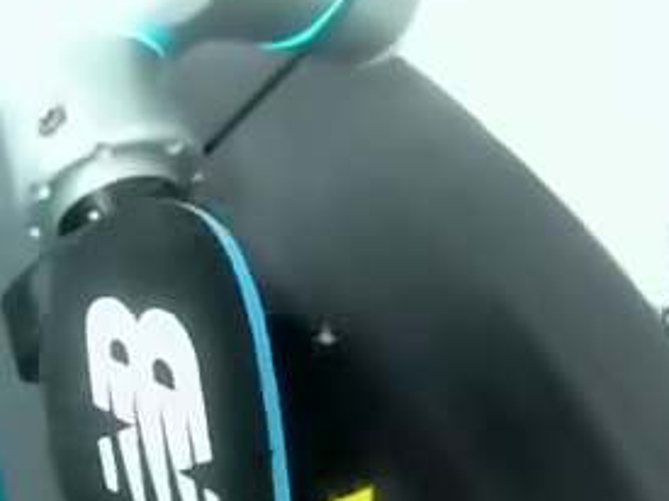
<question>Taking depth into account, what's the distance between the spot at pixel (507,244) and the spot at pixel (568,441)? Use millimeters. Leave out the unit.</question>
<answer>111</answer>
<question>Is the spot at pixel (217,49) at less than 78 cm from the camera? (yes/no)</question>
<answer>yes</answer>
